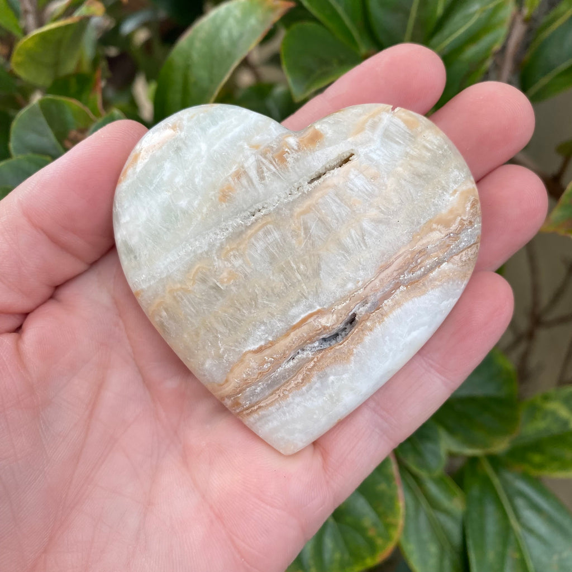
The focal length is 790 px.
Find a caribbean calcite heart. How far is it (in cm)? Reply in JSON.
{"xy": [296, 253], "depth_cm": 17.5}
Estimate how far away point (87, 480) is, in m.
0.177
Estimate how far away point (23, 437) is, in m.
0.172
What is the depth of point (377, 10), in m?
0.199
